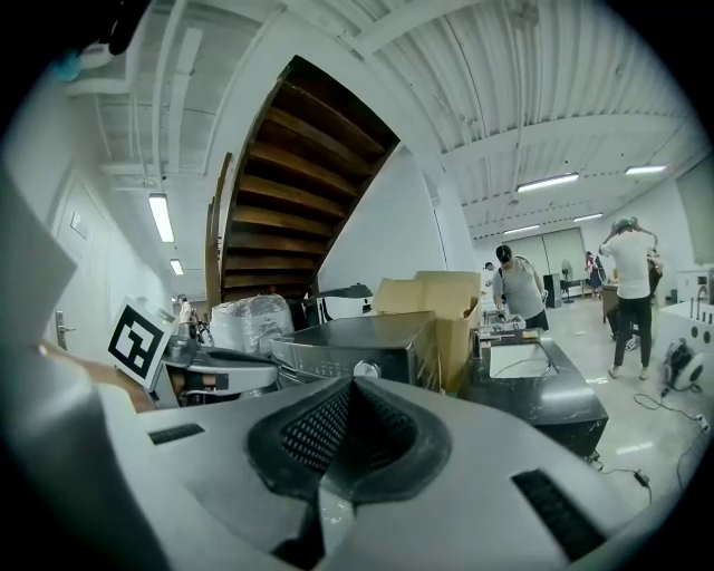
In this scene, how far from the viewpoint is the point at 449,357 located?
0.771 metres

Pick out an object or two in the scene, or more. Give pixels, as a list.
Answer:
- machine (346, 340)

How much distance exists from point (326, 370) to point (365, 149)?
6.156 ft

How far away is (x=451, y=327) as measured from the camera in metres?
0.754

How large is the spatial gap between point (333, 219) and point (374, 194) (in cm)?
55.1

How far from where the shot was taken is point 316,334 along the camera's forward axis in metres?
0.648

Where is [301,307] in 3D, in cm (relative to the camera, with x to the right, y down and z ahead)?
(-59.7, 16.9, 176.0)

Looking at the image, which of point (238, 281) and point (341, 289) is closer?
point (341, 289)

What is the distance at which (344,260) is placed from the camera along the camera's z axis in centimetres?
202.9

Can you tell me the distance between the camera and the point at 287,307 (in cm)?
127.2

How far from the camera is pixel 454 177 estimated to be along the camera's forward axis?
2.167m

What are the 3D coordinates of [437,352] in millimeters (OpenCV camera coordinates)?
(391, 298, 746)

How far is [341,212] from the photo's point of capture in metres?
1.817

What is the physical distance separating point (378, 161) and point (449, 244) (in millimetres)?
1203

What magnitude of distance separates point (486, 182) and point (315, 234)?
3.081 metres

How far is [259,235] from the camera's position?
59.15 inches

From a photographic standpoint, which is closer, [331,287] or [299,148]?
[299,148]

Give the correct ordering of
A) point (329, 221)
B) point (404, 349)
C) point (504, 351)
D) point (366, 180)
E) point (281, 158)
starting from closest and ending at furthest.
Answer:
point (404, 349), point (504, 351), point (281, 158), point (366, 180), point (329, 221)
